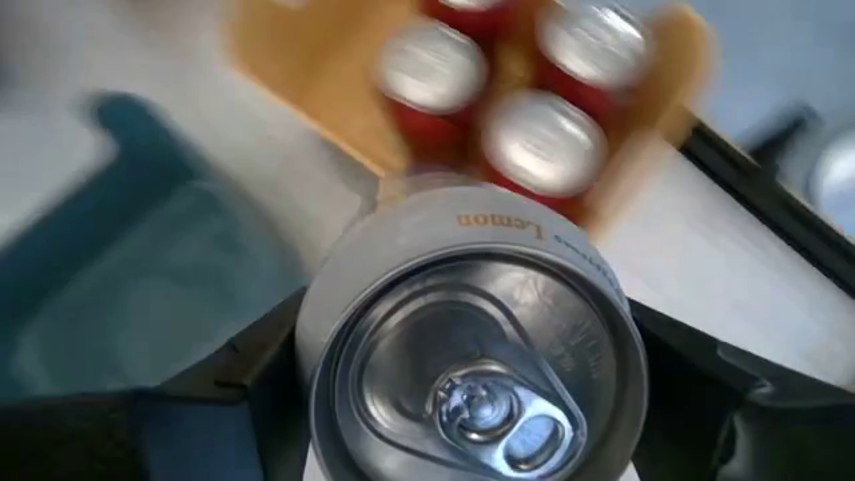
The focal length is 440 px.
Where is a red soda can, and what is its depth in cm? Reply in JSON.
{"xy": [595, 47], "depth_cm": 24.5}
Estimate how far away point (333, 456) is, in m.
0.08
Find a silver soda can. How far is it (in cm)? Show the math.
Position in the image: (473, 366)
Edges: (297, 331), (636, 331)
Apparent size = 636 − 297 = 339 px
Actual size ≈ 6.0 cm
Distance from the camera = focal length × actual size ÷ apparent size = 440 × 6.0 ÷ 339 = 7.8 cm
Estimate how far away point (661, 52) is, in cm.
25.4
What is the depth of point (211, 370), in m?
0.07
